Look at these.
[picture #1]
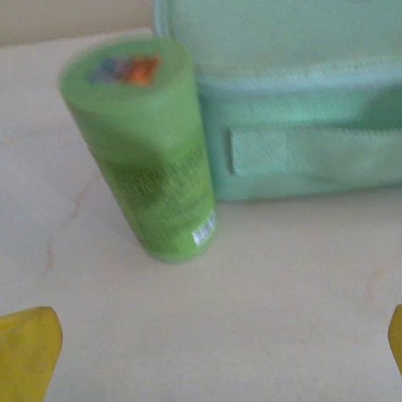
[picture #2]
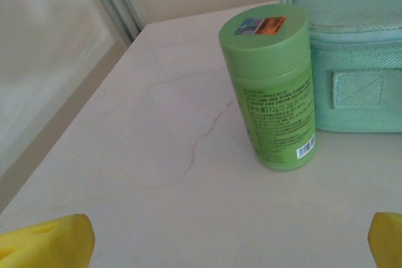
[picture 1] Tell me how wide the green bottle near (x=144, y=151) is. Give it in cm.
4.5
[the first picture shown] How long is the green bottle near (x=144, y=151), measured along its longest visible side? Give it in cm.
10.9
